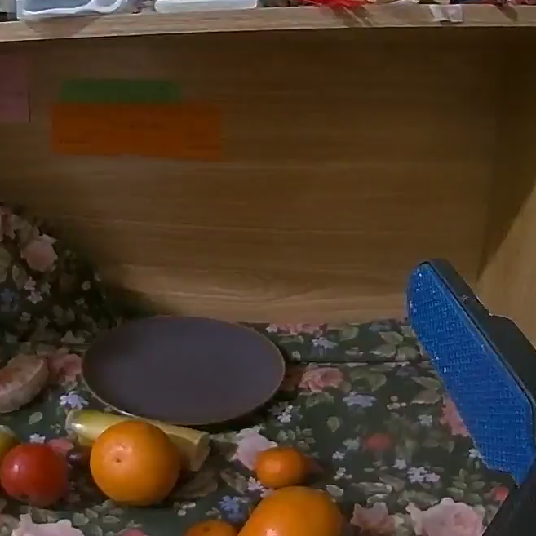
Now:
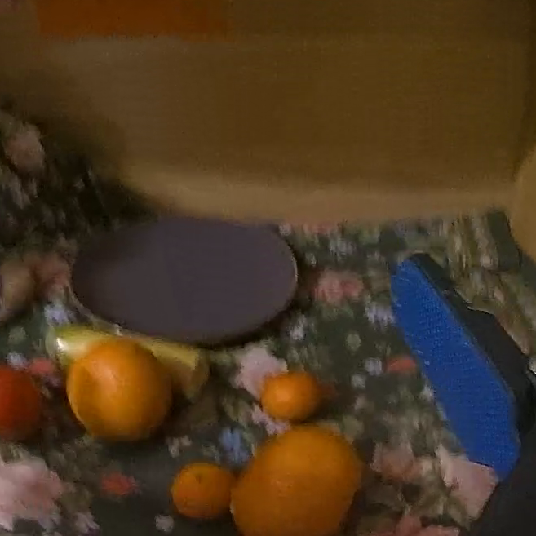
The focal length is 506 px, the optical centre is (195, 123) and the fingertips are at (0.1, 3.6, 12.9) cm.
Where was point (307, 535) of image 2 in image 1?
out of view
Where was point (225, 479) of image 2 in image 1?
[228, 531]
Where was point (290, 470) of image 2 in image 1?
[284, 517]
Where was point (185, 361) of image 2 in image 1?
[189, 438]
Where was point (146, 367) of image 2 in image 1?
[156, 440]
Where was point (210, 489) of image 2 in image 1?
out of view
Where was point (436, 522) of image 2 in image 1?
out of view
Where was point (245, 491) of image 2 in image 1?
out of view
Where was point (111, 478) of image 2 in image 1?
[130, 535]
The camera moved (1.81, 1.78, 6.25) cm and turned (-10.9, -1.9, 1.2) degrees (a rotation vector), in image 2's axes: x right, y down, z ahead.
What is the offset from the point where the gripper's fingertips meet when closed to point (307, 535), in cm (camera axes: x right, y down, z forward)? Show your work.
Same point in image 1: out of view, so can't triangulate
Depth ≈ 15.8 cm
Right of the camera ≈ 4.8 cm
Down from the camera ≈ 17.6 cm
From the fingertips = (right, down, depth) - fingertips = (4.8, 17.6, 15.8) - (0.1, 3.6, 12.9) = (4.7, 14.0, 2.9) cm
Between the fingers? no
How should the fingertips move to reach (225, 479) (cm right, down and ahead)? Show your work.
Same point in image 1: (228, 531)
Lens distortion: too large to triangulate
Depth ≈ 20.5 cm
Right of the camera ≈ 1.5 cm
Down from the camera ≈ 17.6 cm
From the fingertips = (right, down, depth) - fingertips = (1.5, 17.6, 20.5) - (0.1, 3.6, 12.9) = (1.4, 14.0, 7.6) cm
Between the fingers? no
